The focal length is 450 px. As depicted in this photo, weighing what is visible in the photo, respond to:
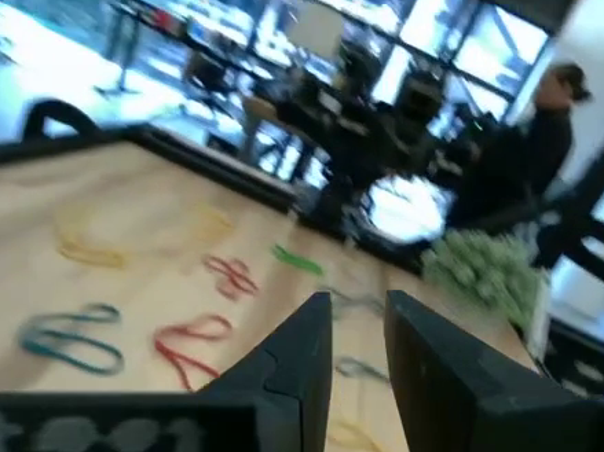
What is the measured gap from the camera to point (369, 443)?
0.350 m

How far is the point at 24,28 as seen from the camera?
13.362 ft

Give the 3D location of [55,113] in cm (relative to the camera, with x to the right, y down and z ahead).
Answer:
(-35.3, -16.2, 65.4)

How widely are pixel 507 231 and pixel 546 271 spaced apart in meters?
0.096

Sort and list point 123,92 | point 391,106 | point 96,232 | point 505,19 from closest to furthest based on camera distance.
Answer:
point 96,232, point 391,106, point 505,19, point 123,92

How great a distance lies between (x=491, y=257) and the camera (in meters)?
0.538

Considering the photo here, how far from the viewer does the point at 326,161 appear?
0.752 meters

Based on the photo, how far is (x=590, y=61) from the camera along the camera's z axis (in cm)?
295.6

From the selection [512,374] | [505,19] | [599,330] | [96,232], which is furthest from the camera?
[505,19]

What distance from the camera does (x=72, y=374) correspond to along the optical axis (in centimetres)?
29.8

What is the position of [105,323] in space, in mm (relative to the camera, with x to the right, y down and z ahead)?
(-153, 77, 353)

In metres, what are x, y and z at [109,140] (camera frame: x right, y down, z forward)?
(-0.301, -0.134, 0.713)

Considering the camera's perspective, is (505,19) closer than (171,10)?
Yes

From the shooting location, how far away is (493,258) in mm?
536

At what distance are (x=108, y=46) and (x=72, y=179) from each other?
411.9cm

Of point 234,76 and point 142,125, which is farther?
point 234,76

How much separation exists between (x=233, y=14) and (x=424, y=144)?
12.092 ft

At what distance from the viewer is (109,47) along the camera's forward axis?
4.078 m

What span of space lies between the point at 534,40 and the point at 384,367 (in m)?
3.660

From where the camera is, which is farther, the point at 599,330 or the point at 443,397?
the point at 599,330

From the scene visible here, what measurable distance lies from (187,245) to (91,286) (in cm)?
14.8

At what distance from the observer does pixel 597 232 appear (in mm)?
780

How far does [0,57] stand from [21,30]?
1.965 feet
